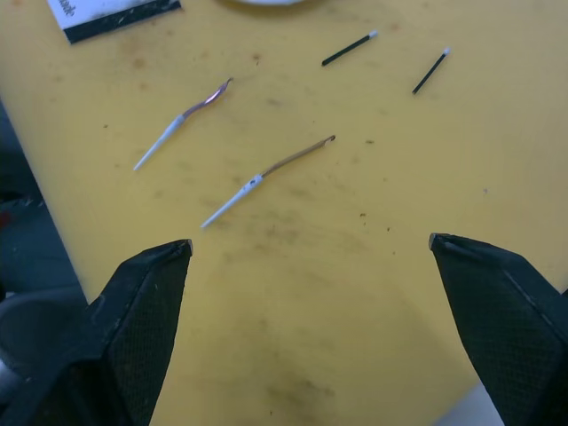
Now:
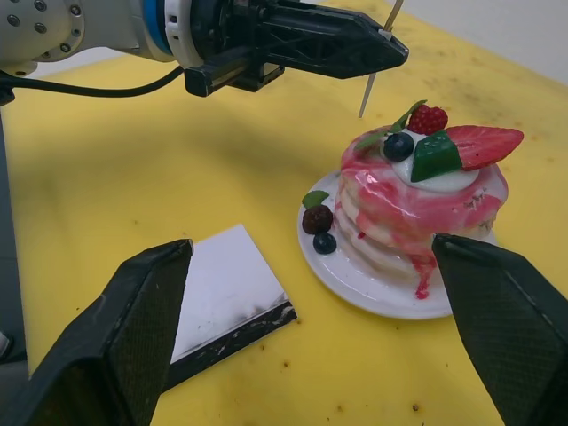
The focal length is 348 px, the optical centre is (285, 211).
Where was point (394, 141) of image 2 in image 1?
out of view
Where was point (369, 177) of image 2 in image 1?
out of view
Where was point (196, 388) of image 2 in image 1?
[102, 43]
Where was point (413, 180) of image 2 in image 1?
out of view
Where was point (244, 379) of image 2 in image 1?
[138, 39]
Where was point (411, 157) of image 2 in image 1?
out of view
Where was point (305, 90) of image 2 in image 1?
out of view
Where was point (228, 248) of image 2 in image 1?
out of view
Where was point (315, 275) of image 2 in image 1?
out of view
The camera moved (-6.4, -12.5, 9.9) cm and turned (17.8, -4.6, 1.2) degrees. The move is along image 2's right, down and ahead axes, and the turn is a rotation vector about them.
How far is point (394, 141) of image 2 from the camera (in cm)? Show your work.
In image 1: out of view, so can't triangulate
Estimated depth ≈ 16.8 cm
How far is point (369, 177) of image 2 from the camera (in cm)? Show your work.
In image 1: out of view, so can't triangulate
Estimated depth ≈ 17.3 cm
